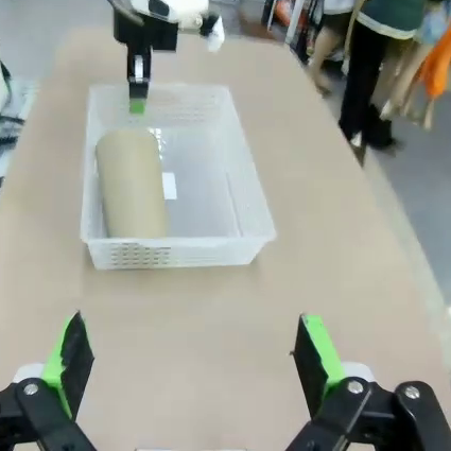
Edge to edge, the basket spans 207mm.
